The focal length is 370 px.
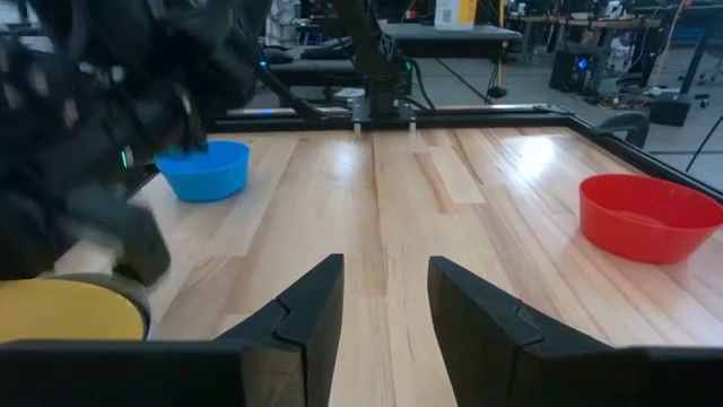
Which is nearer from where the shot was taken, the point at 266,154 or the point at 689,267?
the point at 689,267

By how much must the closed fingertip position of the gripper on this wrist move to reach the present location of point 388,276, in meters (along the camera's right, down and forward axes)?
(0.017, 0.048, 0.231)

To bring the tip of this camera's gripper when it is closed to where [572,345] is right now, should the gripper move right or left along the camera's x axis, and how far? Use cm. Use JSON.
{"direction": "right", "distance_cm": 2.4}

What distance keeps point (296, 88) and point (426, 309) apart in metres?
0.965

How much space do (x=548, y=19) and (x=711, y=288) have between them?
5171mm

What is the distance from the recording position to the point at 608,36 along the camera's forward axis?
380.7 centimetres

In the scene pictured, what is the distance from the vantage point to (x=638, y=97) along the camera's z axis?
3497 millimetres

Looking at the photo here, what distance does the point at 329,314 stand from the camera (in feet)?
0.255

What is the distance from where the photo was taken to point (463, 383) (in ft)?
0.263

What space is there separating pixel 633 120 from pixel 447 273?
73.3cm

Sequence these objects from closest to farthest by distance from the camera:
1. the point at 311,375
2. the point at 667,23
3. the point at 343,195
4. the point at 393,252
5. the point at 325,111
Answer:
the point at 311,375, the point at 393,252, the point at 343,195, the point at 325,111, the point at 667,23

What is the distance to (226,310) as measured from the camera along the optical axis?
1.010 feet

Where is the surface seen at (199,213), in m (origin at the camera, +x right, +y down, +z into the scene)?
(-0.197, 0.010, 0.452)

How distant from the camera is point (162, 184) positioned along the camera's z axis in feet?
1.730

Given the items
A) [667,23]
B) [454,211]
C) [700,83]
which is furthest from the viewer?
[700,83]

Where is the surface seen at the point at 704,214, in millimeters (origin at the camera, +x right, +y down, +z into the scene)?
(334, 9, 349)

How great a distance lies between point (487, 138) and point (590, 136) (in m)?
0.181

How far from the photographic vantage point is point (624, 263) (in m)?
0.347

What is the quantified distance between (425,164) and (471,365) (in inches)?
20.11

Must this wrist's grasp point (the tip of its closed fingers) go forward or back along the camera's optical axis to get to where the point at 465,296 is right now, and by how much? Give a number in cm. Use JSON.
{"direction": "back", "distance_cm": 3.1}

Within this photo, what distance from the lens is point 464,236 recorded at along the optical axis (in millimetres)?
393

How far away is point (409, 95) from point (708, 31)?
4.308 meters

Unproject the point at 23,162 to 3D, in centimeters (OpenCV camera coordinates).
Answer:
(-15.0, -1.9, 16.2)

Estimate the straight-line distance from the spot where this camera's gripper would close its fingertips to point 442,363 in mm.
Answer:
182

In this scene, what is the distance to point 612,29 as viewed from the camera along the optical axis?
3.787 m

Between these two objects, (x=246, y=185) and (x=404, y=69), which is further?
(x=404, y=69)

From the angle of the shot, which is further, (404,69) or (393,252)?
(404,69)
